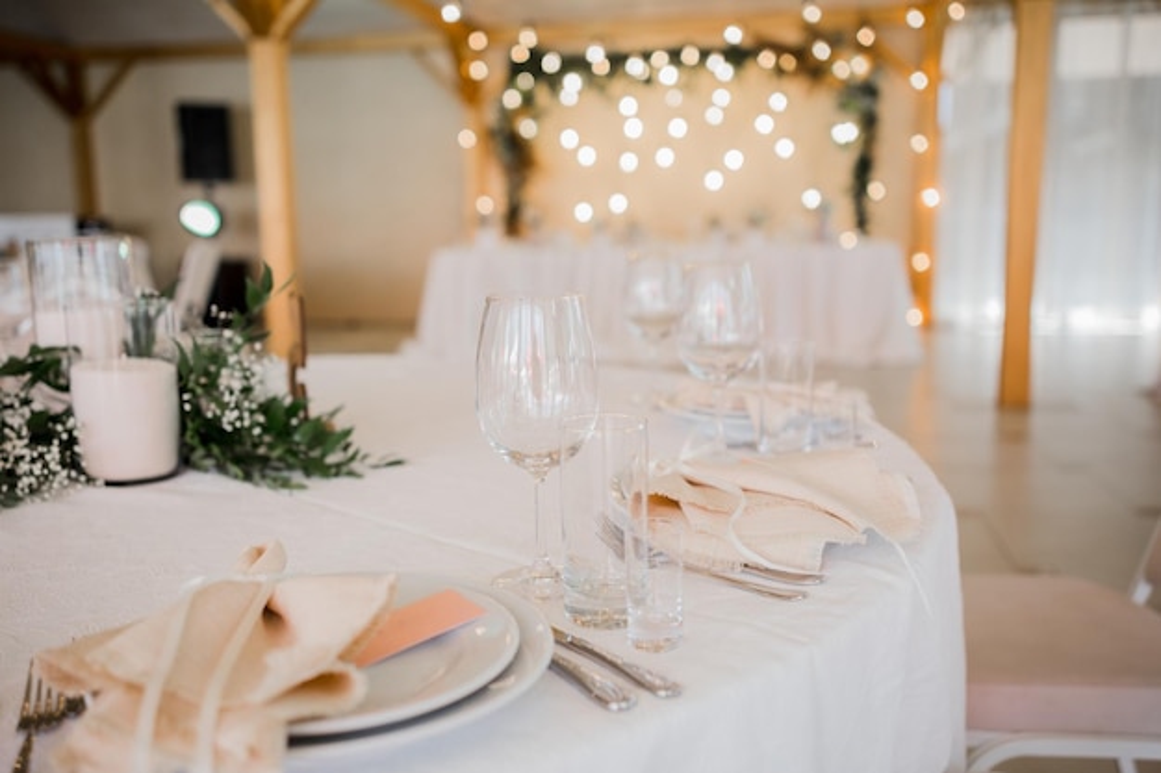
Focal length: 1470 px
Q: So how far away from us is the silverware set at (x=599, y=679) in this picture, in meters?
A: 0.940 m from the camera.
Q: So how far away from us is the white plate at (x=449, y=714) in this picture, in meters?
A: 0.879 m from the camera.
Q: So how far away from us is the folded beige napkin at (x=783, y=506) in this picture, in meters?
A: 1.160 m from the camera.
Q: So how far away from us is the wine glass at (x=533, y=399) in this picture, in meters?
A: 1.093 m from the camera.
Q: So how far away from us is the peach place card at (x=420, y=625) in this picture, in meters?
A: 0.954 m from the camera.
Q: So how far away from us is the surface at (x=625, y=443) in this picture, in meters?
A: 1.024 m from the camera.
